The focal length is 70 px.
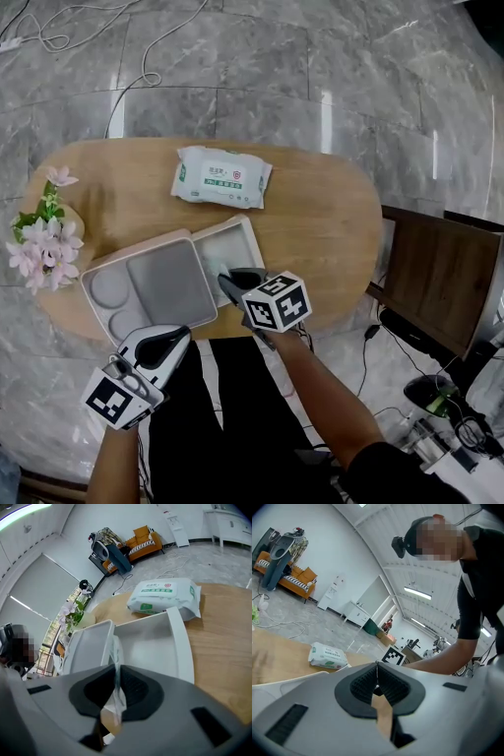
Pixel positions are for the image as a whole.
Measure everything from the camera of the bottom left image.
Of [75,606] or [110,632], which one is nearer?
[110,632]

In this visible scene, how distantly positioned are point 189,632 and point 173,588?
109 millimetres

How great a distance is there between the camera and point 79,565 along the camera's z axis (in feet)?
6.516

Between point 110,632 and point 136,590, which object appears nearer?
point 110,632

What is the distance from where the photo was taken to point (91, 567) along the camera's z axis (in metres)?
2.332

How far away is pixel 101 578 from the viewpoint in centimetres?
279.0

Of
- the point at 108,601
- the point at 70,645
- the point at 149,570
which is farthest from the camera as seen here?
the point at 149,570

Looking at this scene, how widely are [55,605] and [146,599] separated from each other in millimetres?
2988

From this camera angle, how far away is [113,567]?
6.122ft

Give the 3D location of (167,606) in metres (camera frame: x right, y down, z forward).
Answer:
(0.091, -0.050, 0.149)

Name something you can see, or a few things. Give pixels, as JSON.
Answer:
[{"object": "thin clear sheet", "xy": [115, 651]}]

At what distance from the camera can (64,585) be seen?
1.866 m

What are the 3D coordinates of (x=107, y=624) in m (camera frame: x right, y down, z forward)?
(-0.049, -0.015, 0.187)

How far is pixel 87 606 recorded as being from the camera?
8.096 ft

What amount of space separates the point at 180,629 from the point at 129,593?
1.033 feet

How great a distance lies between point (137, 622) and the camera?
0.161 metres

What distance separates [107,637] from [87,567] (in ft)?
11.796

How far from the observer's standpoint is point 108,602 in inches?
17.15
